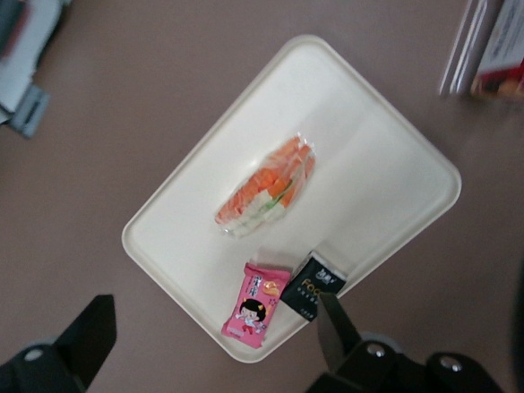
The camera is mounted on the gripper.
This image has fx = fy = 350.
(1) The sandwich or the cream tray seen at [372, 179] — which is the hand nearer to? Reply in plain English.
Solution: I'd say the sandwich.
